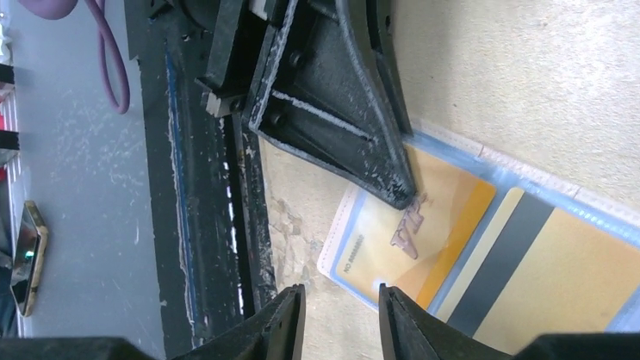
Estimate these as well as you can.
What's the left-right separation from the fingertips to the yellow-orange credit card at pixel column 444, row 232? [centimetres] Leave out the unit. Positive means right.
5.2
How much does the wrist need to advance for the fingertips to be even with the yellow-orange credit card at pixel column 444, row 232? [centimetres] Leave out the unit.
4.5
